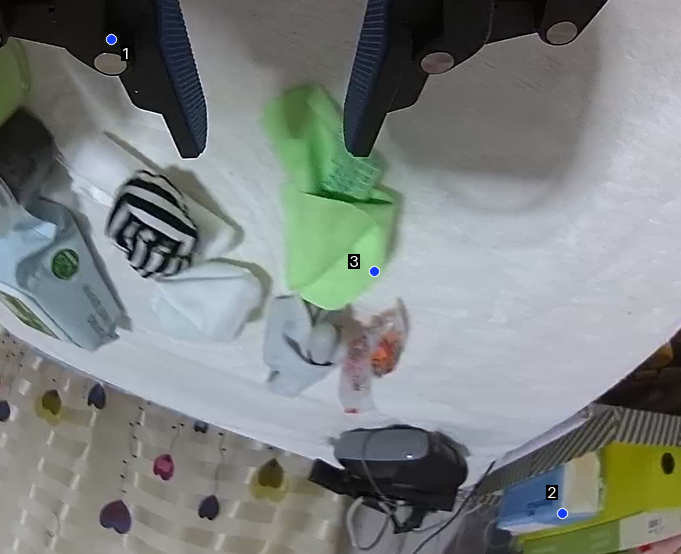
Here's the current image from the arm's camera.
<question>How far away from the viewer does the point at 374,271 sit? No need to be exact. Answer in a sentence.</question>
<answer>I'd estimate 0.21 metres.</answer>
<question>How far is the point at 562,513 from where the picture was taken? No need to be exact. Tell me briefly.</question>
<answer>Close to 0.36 metres.</answer>
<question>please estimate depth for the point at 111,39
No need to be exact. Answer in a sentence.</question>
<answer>I'd estimate 0.06 metres.</answer>
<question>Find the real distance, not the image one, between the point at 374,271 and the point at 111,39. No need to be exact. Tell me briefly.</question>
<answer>0.16 metres or so.</answer>
